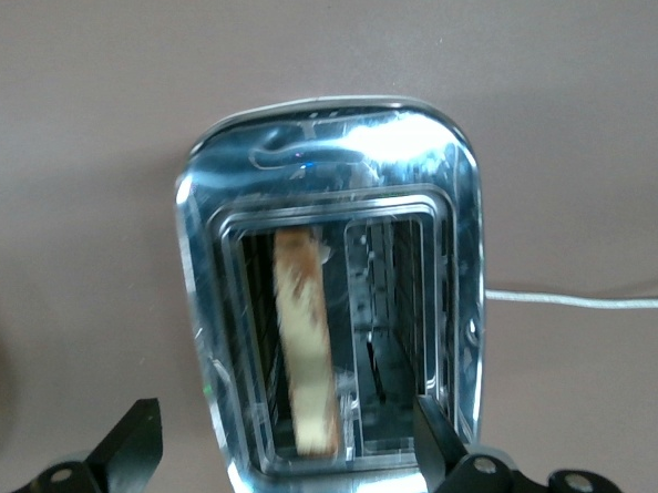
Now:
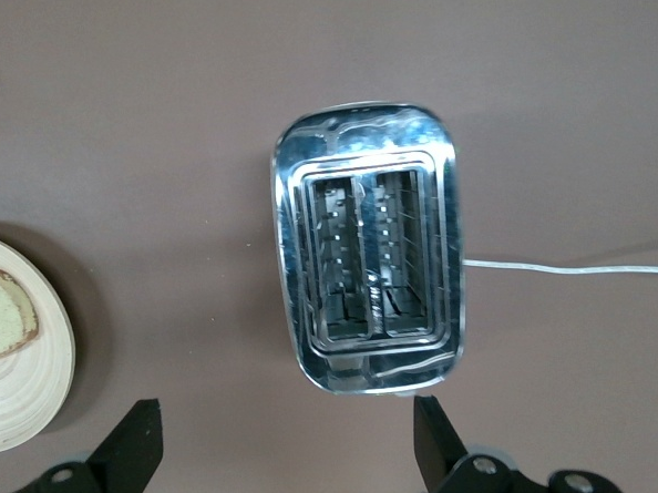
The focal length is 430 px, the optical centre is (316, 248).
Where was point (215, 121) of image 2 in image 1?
[127, 98]
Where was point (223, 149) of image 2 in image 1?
[141, 138]
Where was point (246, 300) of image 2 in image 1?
[185, 337]
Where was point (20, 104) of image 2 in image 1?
out of view
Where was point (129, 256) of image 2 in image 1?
[24, 281]
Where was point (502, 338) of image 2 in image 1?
[511, 383]
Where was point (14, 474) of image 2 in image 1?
out of view
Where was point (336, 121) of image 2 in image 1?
[280, 133]
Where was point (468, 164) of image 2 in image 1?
[482, 164]
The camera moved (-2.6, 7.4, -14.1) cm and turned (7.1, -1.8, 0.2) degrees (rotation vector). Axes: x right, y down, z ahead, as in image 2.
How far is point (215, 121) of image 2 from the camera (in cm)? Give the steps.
In image 1: (127, 98)
Lens distortion: small
Without the rotation = (127, 98) rotated by (-7.1, 1.8, -0.2) degrees = (149, 158)
Shift in x = 149 - 215 = -66 px
Pixels from centre = 149 - 316 = -167 px
Depth = (focal length · move right - pixels from centre · move ahead) / shift = (430 · (-2.6) - (-167) · (-14.1)) / (-66) = (-1118 - 2354.7) / (-66) = -3472.7 / (-66) = 52.6 cm
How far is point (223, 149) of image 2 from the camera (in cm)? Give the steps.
In image 1: (141, 138)
Lens distortion: small
Without the rotation = (141, 138) rotated by (-7.1, 1.8, -0.2) degrees = (160, 195)
Shift in x = 160 - 223 = -63 px
Pixels from centre = 160 - 316 = -156 px
Depth = (focal length · move right - pixels from centre · move ahead) / shift = (430 · (-2.6) - (-156) · (-14.1)) / (-63) = (-1118 - 2199.6) / (-63) = -3317.6 / (-63) = 52.7 cm
